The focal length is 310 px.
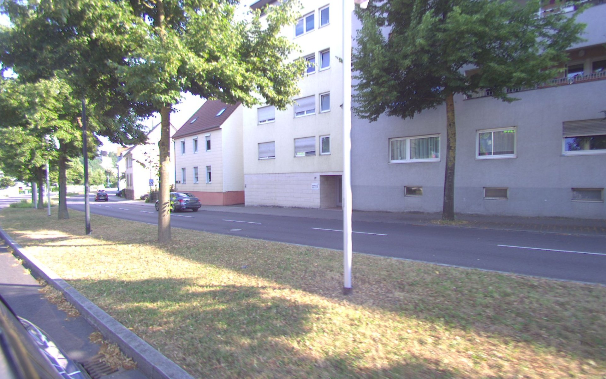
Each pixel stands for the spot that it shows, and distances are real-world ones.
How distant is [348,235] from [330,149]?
10.3 m

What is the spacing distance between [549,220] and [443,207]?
420 cm

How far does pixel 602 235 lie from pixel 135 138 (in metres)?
19.7

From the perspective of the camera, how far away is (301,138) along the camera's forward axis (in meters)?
21.4

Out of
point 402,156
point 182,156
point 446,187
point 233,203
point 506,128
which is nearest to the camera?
point 506,128

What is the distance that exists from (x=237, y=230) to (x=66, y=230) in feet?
21.2

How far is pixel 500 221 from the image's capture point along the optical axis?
41.2 feet

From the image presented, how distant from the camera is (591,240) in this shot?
856 centimetres

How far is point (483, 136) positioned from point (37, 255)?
1672 centimetres

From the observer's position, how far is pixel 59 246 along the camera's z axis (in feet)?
26.8

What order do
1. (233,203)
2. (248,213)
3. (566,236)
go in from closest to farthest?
1. (566,236)
2. (248,213)
3. (233,203)

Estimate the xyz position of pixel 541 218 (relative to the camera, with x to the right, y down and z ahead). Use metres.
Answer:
(9.92, 1.18, 12.84)

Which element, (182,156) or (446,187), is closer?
(446,187)

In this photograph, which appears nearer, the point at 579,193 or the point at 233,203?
the point at 579,193

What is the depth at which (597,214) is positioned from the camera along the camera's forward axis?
39.1 feet

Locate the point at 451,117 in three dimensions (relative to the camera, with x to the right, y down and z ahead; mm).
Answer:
(6324, -2831, 12967)

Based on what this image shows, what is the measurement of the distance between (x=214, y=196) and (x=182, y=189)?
20.4 ft

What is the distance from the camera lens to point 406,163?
16.6 metres

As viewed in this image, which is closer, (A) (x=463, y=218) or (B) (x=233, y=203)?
(A) (x=463, y=218)

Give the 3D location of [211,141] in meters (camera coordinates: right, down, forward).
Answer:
(-7.86, -4.20, 28.65)

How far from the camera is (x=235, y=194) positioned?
28524 millimetres

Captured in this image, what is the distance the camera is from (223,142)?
2765 centimetres

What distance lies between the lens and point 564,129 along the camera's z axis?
1249 centimetres
